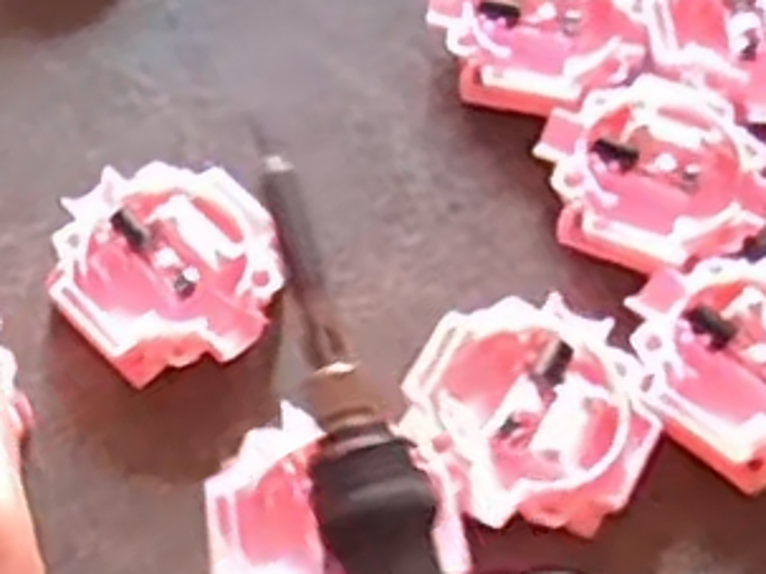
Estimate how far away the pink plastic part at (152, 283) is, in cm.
35.4
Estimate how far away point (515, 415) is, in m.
0.33
